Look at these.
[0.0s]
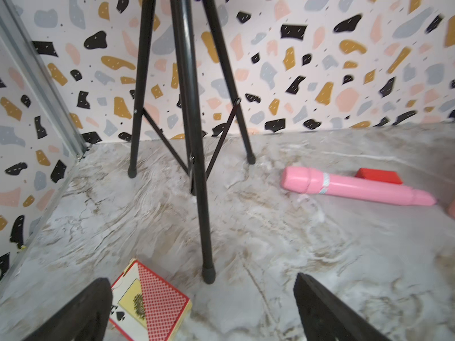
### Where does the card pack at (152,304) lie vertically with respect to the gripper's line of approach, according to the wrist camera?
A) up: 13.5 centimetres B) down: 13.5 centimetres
B

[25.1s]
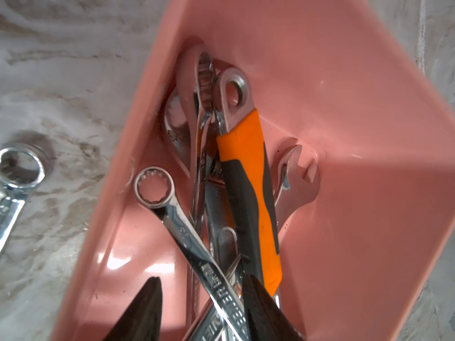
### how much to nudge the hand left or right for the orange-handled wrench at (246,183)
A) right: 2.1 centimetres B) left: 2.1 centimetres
A

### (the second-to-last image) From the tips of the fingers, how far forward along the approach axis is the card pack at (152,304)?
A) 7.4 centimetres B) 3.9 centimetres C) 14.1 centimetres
A

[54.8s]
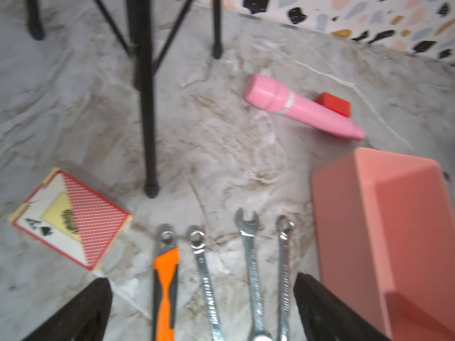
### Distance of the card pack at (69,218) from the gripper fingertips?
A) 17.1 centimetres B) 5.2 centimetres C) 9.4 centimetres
A

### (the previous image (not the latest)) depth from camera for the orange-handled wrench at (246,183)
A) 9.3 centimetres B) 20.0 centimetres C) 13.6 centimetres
A

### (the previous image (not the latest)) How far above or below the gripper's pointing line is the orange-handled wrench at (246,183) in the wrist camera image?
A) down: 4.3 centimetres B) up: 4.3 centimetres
B

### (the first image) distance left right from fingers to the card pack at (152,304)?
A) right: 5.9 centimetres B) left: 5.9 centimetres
B

